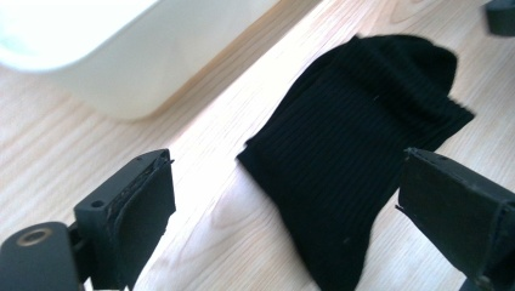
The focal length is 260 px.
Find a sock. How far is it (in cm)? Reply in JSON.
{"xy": [367, 106], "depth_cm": 16.0}
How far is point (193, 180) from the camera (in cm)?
16.3
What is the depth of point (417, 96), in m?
0.151
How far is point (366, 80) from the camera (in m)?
0.161
